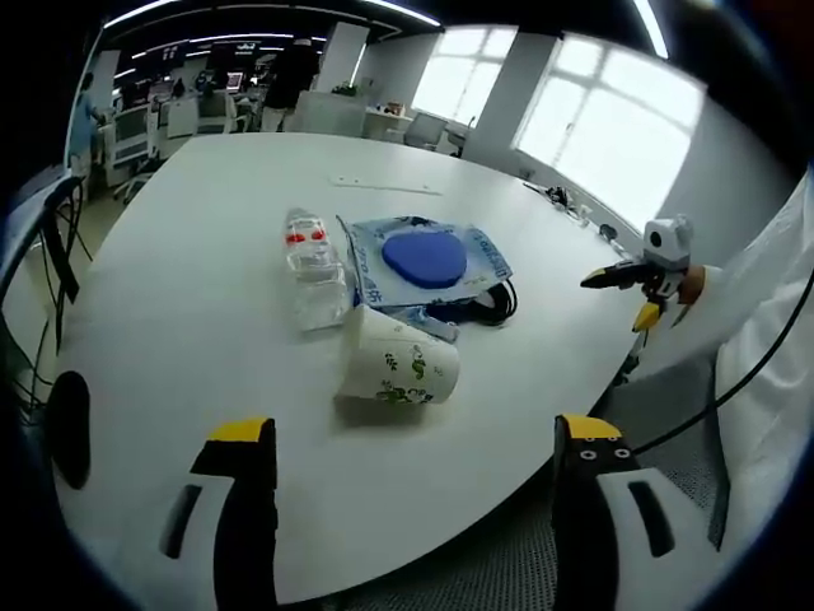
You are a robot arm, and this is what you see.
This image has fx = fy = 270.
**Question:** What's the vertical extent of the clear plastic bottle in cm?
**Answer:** It stands 6 cm high.

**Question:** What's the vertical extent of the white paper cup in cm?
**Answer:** I'd say 6 cm.

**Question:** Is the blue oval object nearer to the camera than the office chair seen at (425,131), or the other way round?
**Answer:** That would be the blue oval object.

